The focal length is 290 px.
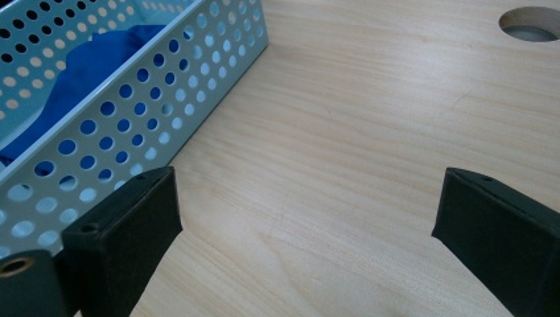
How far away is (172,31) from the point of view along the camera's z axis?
182mm

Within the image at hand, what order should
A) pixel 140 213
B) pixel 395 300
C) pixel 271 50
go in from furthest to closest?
pixel 271 50 → pixel 395 300 → pixel 140 213

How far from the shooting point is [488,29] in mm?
240

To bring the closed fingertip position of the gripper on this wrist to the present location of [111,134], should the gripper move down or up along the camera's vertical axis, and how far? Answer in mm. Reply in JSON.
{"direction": "up", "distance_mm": 21}

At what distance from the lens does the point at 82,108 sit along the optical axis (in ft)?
0.489

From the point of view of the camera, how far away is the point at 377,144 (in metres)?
0.199

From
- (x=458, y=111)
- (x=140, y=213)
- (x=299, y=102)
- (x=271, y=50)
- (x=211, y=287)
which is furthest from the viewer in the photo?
(x=271, y=50)

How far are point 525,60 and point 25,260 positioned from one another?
298 mm

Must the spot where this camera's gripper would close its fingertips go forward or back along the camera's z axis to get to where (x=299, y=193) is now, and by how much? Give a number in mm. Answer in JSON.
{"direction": "forward", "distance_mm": 78}

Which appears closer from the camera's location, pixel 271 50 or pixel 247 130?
pixel 247 130

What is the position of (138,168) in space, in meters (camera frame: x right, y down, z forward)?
(-0.099, 0.007, 0.200)

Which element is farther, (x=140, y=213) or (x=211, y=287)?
(x=211, y=287)

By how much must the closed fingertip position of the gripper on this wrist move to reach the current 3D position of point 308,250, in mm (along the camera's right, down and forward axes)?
(8, 48, 56)

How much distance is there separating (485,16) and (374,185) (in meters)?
0.197

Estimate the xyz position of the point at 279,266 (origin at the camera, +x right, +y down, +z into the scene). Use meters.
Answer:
(0.000, 0.063, 0.167)

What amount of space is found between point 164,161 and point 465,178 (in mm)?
197

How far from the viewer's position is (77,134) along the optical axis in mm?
156

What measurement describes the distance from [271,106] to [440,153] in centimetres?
13.0

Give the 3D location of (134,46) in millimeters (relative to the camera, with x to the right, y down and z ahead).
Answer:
(-126, -96, 247)

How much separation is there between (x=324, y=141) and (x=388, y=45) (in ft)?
0.384

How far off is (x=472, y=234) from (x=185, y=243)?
16.0cm

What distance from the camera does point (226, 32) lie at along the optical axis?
227 mm

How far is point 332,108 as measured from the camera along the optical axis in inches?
8.87

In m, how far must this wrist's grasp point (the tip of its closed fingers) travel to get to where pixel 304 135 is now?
0.107

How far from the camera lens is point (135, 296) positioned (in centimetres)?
6.9

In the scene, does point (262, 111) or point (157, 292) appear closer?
point (157, 292)

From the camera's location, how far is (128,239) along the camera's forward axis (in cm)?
6.5
